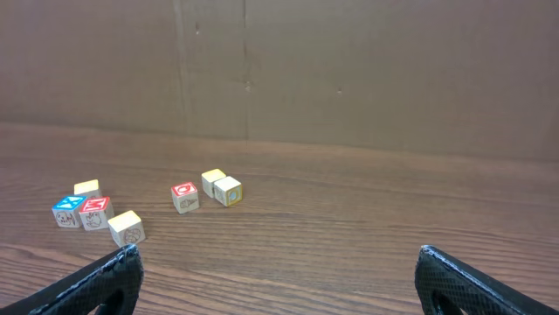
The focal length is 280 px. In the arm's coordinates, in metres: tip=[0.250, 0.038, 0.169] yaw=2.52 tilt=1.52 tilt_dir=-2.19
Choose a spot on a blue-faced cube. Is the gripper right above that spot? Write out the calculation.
Blue-faced cube: at (66, 209)
Going straight down, the gripper lands: below the image
Error right in the image ≈ -0.271 m
Error up in the image ≈ 0.222 m
Image right, in the arm's axes = (cos(yaw), sin(yaw)) = (cos(2.52), sin(2.52)) = (-0.813, 0.582)
Image up, in the arm's axes = (-sin(yaw), cos(yaw)) = (-0.582, -0.813)
Move = error right × image right + error up × image up = -0.271 × (-0.813, 0.582) + 0.222 × (-0.582, -0.813) = (0.091, -0.338) m
Goal = tip + move = (0.250, 0.038) + (0.091, -0.338) = (0.341, -0.300) m
Distance to move = √(0.091² + (-0.338)²) = 0.350 m
Lined up (within 0.02 m)? 0.350 ≥ 0.02, so no
